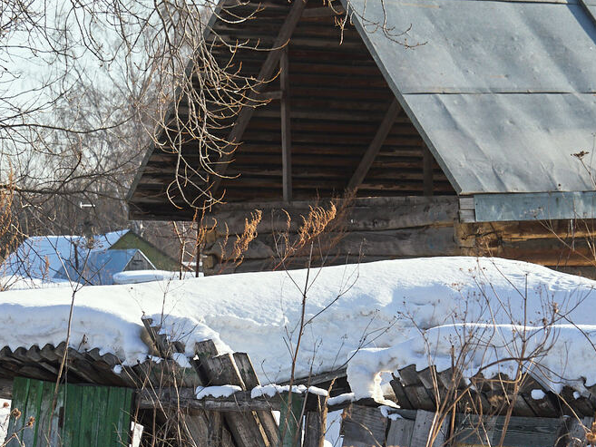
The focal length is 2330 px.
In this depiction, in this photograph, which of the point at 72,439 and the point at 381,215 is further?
the point at 381,215

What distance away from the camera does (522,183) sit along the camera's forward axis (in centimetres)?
1705

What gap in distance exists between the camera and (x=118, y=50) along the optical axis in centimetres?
1335

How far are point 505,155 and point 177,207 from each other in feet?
25.9

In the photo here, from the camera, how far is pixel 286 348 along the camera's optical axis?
50.6 ft

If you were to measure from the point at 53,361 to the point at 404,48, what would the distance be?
5.49m

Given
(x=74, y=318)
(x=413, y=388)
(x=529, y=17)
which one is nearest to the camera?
(x=413, y=388)

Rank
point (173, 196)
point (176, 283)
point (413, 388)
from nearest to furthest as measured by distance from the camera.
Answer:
1. point (413, 388)
2. point (176, 283)
3. point (173, 196)

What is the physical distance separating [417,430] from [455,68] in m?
7.87

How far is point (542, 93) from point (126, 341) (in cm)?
660

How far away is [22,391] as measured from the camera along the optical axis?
49.8 feet

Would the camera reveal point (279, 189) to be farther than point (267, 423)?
Yes

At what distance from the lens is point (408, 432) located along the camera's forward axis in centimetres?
1159

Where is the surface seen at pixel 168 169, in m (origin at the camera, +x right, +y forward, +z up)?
(-1.34, 24.06, 0.56)

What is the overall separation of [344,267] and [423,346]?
16.1ft

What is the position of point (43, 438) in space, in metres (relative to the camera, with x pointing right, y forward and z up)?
(-1.59, 14.63, -1.34)

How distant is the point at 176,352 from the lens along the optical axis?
13.3m

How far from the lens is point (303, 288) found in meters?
16.2

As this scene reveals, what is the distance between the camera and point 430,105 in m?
17.9

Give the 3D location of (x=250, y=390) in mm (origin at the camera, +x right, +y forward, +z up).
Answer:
(-264, 13078, -935)

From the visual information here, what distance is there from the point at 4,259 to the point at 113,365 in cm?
1732

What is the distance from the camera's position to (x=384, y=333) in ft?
49.9

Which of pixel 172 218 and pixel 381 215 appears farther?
pixel 172 218
